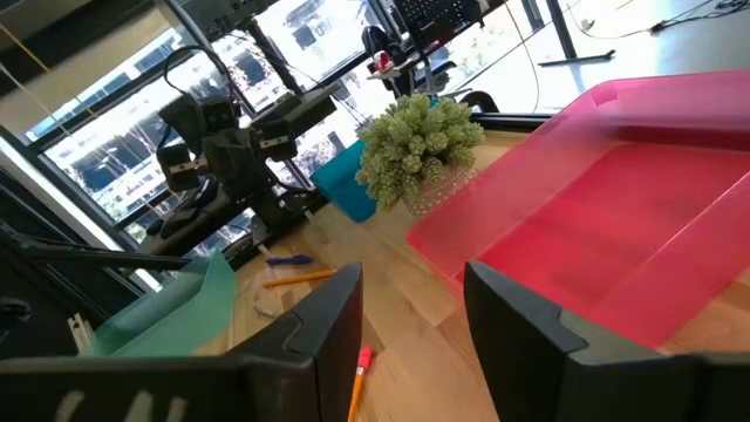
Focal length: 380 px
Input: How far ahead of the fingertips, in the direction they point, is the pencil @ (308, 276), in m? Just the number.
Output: 0.366
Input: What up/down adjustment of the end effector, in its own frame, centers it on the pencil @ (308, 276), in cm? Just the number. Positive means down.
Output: 21.2
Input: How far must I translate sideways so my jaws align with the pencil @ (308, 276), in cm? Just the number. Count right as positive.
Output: -11.1
